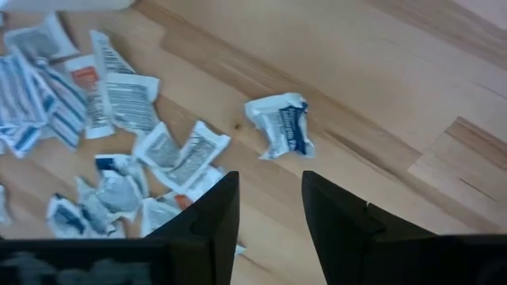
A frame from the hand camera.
Input: Seen from the wrist camera, is moving the small white packet located at (x=277, y=112) toward the blue-striped packet located at (x=67, y=119) a move to the right or to the left? Answer in JSON.
Output: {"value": "left"}
Input: Should the gripper go up or down in the frame to retreat from the small white packet located at (x=277, y=112)? Answer in JSON.
Output: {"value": "down"}
